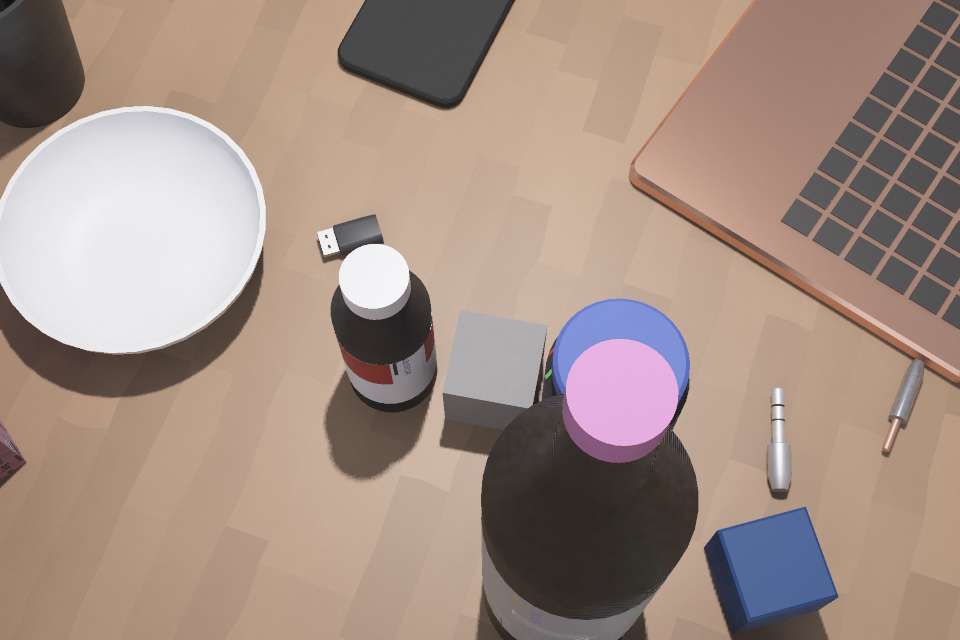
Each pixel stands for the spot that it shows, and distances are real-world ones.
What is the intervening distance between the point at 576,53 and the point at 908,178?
0.638 feet

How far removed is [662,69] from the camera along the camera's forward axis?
73.1 cm

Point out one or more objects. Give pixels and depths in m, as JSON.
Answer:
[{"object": "plug", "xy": [350, 236], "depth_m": 0.683}]

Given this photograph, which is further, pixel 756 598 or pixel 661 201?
pixel 661 201

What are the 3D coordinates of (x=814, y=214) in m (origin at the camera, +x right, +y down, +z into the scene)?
(0.176, -0.056, 0.684)

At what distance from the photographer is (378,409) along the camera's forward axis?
2.157 feet

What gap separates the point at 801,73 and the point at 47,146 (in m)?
0.407

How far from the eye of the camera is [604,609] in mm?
453

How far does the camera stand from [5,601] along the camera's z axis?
0.625m

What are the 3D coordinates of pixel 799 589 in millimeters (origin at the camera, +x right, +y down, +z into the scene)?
(144, 121, 583)

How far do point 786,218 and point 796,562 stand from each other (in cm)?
19.0

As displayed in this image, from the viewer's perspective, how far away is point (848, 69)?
2.352 ft

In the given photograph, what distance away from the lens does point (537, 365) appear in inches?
24.48

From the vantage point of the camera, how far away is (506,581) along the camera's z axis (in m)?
0.474

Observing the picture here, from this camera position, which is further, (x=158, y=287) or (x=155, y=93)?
(x=155, y=93)

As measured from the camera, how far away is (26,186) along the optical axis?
0.674 meters

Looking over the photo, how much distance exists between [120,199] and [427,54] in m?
0.186

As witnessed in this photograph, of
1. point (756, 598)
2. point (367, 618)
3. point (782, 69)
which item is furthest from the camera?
point (782, 69)
